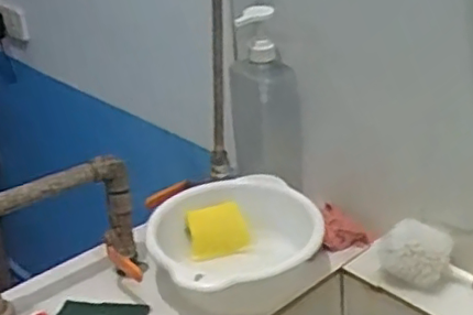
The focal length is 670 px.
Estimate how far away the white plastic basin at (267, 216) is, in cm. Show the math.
Opposite edges: (150, 254), (319, 210)
Real size ≈ 21.1 cm
Size in pixels = √((319 - 150)² + (254 - 210)²) = 175 px
Distance = focal length × real size / size in pixels = 670 × 21.1 / 175 = 80.8 cm
